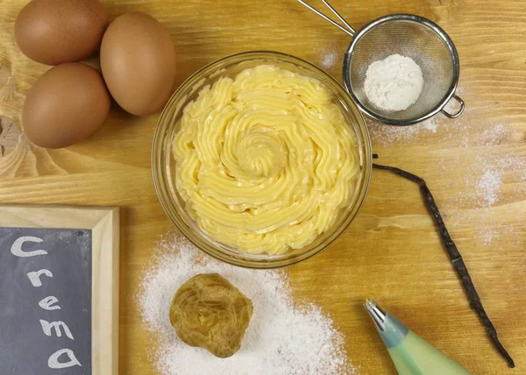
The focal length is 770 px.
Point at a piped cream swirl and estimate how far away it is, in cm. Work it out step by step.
Position in the image: (264, 159)
Opposite edges: (255, 68), (274, 252)
Size in pixels = √((274 − 255)² + (252 − 68)²) = 185 px
True size ≈ 10.6 cm
Distance = focal length × true size ÷ size in pixels = 770 × 10.6 ÷ 185 = 44.1 cm
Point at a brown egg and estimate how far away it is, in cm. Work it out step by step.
Position in the image: (138, 63)
Opposite edges: (131, 13), (146, 114)
Size in pixels = √((146 − 131)² + (114 − 13)²) = 102 px
True size ≈ 5.9 cm
Distance = focal length × true size ÷ size in pixels = 770 × 5.9 ÷ 102 = 44.5 cm
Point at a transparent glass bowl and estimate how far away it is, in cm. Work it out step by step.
Position in the image: (169, 162)
Opposite edges: (152, 153), (371, 164)
Size in pixels = √((371 − 152)² + (164 − 153)²) = 219 px
True size ≈ 13.2 cm
Distance = focal length × true size ÷ size in pixels = 770 × 13.2 ÷ 219 = 46.4 cm
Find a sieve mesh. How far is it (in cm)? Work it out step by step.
Position in the image: (408, 47)
Opposite edges: (354, 44), (454, 83)
Size in pixels = √((454 − 354)² + (83 − 44)²) = 107 px
True size ≈ 6.8 cm
Distance = focal length × true size ÷ size in pixels = 770 × 6.8 ÷ 107 = 48.9 cm
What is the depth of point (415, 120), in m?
0.471
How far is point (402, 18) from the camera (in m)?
0.482
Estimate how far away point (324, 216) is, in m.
0.443
